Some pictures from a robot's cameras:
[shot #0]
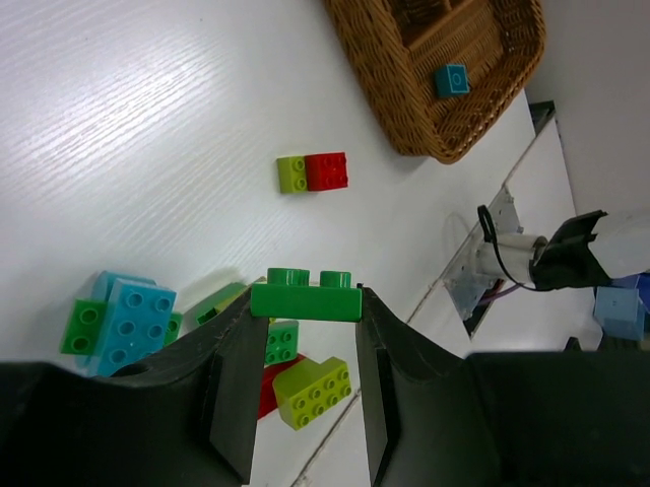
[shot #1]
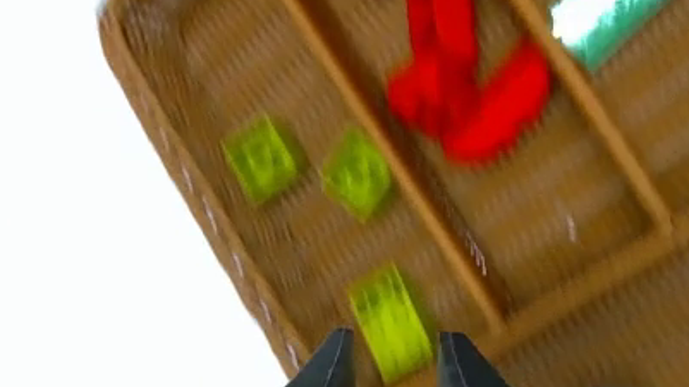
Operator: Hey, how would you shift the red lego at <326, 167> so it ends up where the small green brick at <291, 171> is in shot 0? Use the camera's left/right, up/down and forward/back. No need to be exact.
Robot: Left by 3 centimeters; down by 0 centimeters; forward by 0 centimeters
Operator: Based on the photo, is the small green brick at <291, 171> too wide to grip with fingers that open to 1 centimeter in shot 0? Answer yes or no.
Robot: Yes
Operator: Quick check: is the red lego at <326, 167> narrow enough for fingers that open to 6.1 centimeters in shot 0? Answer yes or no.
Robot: Yes
